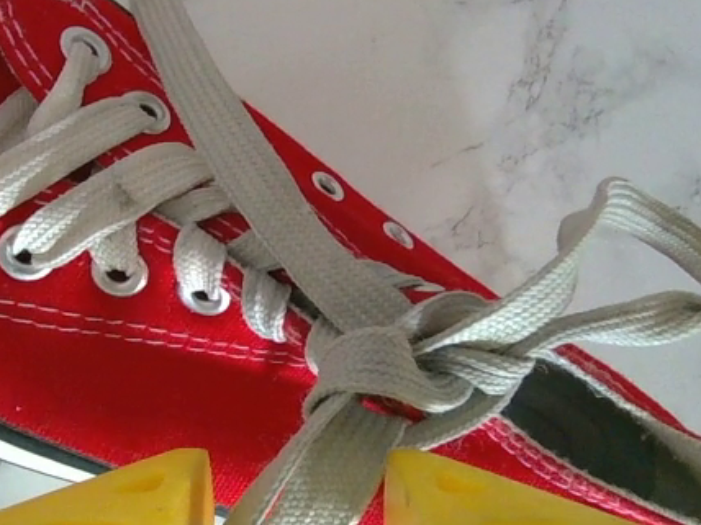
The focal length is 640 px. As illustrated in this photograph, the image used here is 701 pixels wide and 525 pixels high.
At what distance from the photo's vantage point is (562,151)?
0.24 meters

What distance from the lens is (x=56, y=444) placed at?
108 millimetres

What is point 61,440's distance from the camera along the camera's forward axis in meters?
0.11

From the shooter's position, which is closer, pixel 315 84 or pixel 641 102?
pixel 315 84

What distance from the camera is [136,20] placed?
12.6cm

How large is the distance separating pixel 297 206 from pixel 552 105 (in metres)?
0.17

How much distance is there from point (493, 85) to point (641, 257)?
0.09m

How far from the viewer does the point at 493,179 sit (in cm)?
21.8

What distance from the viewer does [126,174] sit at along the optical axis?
0.10 meters

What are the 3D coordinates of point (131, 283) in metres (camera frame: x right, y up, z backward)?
(-0.039, -0.004, -0.112)

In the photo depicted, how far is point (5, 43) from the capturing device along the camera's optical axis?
10.5 centimetres

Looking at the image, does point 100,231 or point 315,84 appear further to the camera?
point 315,84

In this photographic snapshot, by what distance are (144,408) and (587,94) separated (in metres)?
0.21

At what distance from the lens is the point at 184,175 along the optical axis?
0.11m

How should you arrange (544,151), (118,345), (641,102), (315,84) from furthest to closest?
(641,102)
(544,151)
(315,84)
(118,345)

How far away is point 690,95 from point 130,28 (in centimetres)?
25.2

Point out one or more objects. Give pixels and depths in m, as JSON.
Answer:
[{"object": "knot", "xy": [402, 362], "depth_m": 0.090}]

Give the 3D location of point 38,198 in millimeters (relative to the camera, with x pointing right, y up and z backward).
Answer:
(-53, 11, -104)
